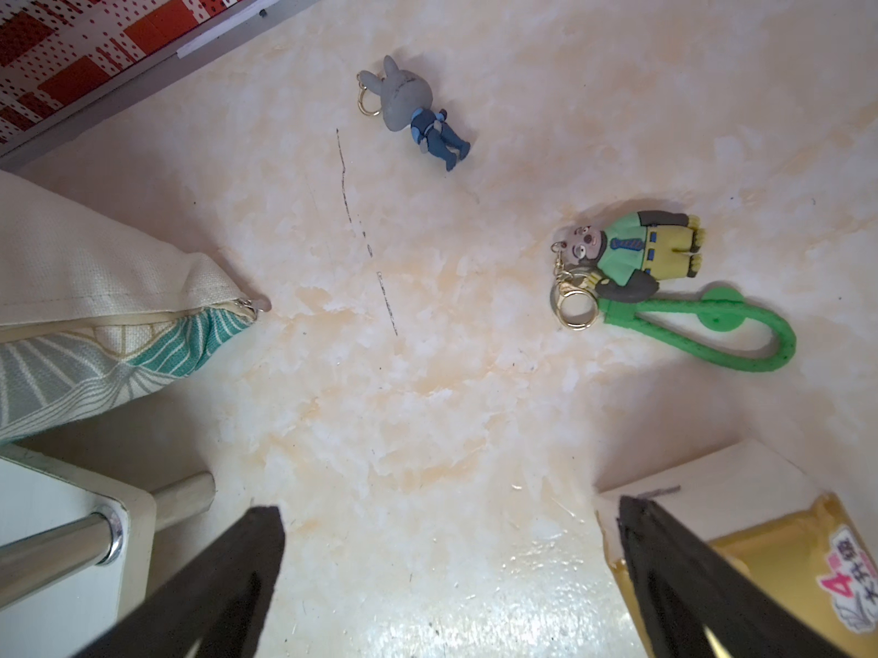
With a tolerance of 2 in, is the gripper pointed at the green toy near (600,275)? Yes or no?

no

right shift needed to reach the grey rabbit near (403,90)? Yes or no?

no

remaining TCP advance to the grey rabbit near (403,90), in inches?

about 7.7 in

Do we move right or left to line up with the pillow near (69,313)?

left

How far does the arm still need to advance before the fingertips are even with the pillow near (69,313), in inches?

about 4.4 in

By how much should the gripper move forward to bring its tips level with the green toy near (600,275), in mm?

about 132 mm

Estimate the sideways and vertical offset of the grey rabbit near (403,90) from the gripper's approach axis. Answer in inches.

left 1.2 in and up 4.2 in

